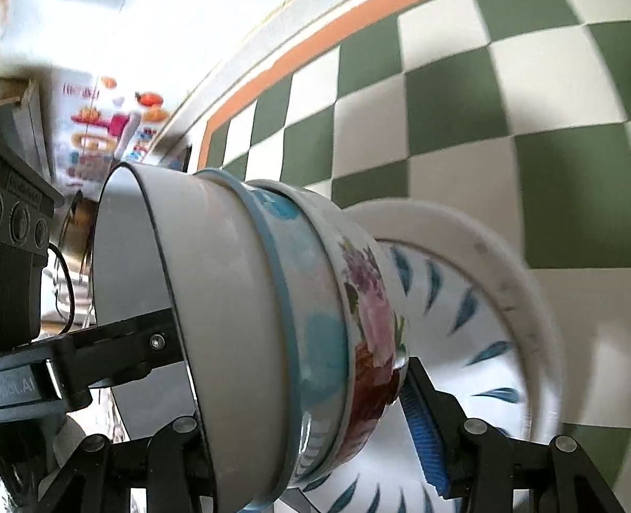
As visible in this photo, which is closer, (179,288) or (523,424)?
(179,288)

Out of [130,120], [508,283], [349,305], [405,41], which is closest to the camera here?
[349,305]

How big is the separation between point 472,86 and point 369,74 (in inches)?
4.00

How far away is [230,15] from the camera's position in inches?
13.22

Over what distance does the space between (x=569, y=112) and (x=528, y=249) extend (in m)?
0.085

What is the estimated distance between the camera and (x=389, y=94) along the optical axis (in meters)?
0.227

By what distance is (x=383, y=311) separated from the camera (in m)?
0.096

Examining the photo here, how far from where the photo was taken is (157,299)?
144 millimetres

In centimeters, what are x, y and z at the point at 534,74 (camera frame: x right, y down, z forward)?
(13.1, -11.5, 14.1)

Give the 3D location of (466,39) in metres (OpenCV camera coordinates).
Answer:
(0.107, -0.161, 0.178)

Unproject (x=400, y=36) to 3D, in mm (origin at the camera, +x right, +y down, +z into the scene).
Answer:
(70, -190, 225)

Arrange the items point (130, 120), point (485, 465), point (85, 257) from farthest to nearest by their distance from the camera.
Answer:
point (85, 257) > point (130, 120) > point (485, 465)

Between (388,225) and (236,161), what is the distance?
305 mm

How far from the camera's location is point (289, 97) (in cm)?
33.4

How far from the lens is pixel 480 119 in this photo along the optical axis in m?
0.169

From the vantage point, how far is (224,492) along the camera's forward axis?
0.205 ft

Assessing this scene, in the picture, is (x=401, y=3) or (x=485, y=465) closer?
(x=485, y=465)

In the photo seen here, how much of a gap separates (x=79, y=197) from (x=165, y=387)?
919 mm

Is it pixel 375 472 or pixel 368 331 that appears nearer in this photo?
pixel 368 331

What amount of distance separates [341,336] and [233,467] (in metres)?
0.044

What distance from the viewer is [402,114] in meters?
0.216

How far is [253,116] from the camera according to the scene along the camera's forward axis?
0.393m

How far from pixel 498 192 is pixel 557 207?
0.036 meters
